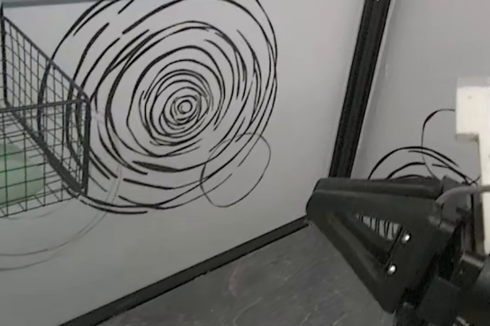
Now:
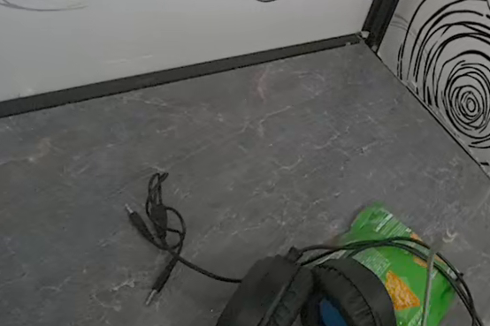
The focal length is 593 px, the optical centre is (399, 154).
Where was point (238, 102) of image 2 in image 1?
[212, 306]
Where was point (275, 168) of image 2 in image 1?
out of view
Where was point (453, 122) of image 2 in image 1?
hidden
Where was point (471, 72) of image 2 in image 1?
hidden
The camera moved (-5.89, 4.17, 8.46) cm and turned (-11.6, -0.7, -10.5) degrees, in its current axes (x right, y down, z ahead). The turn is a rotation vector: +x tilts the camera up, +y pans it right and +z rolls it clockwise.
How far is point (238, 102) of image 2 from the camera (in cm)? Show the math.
Match in image 1: (212, 306)
Lens distortion: small, but non-square pixels can throw off triangulation
Depth ≈ 75.6 cm
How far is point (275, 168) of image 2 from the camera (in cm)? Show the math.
Match in image 1: out of view, so can't triangulate
Depth ≈ 70.5 cm
